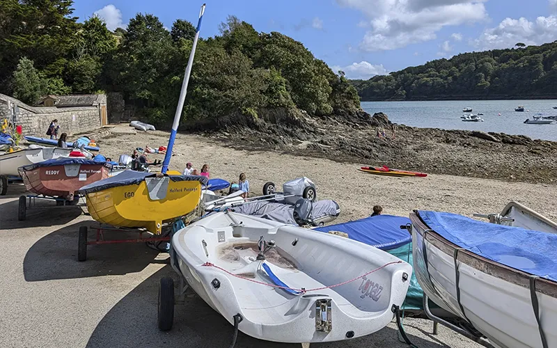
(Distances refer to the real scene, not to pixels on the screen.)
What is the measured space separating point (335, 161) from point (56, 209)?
14656mm

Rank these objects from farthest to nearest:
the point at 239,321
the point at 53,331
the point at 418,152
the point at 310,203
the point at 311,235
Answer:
the point at 418,152 → the point at 310,203 → the point at 311,235 → the point at 53,331 → the point at 239,321

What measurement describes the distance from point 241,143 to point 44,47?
1645 centimetres

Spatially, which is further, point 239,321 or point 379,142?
point 379,142

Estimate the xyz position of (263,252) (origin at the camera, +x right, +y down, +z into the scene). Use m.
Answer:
(-0.21, 1.13, 6.20)

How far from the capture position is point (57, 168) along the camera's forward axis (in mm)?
9031

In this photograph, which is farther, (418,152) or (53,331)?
(418,152)

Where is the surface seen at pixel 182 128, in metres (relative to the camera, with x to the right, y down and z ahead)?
(-7.04, -3.35, 31.95)

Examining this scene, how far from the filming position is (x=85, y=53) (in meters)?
36.2

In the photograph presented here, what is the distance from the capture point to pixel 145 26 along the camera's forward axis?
39.7m

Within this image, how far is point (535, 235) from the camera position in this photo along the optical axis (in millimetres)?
4105

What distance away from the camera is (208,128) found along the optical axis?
3153cm

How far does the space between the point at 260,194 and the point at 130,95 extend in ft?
80.8

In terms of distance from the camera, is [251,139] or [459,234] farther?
[251,139]

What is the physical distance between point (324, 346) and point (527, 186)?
1595 cm

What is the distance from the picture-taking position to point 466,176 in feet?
63.6

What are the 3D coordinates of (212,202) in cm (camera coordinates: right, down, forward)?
(-140, 59, 915)

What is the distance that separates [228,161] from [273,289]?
53.0 ft

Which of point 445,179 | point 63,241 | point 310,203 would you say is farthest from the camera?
point 445,179

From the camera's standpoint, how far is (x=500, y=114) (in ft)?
253

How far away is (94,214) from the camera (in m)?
7.00

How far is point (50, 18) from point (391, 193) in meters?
29.2

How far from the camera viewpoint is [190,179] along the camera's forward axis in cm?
723
